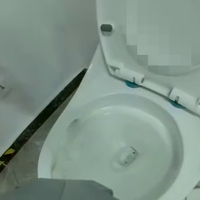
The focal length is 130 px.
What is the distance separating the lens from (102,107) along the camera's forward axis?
464 millimetres

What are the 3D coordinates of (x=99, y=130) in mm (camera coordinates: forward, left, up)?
(468, -1, -106)

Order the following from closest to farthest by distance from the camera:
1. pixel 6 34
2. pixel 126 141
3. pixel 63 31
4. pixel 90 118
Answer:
1. pixel 90 118
2. pixel 126 141
3. pixel 6 34
4. pixel 63 31

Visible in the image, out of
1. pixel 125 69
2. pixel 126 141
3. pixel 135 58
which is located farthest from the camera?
pixel 126 141

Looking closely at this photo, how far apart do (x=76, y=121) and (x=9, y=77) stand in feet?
1.677

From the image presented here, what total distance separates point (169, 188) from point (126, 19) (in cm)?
39.0

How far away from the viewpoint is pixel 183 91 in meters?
0.325

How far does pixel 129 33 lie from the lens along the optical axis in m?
0.349

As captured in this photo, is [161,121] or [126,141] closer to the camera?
[161,121]

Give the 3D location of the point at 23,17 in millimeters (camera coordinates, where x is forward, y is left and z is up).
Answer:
(629, 377, 476)

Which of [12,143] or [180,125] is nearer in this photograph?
[180,125]

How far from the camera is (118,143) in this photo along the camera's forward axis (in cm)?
51.1

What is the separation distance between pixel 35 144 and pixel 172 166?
0.787m

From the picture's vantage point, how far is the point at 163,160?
35.2cm

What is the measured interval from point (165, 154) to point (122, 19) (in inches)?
14.57

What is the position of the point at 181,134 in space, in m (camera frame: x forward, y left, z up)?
(0.304, -0.198, -0.070)

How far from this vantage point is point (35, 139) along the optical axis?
31.75 inches

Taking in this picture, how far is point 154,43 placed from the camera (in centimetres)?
33.8

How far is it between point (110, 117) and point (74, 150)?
170mm

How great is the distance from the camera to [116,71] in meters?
0.428

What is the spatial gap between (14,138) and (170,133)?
2.789ft

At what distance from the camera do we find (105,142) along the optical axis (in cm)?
47.8

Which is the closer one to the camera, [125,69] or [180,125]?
[180,125]
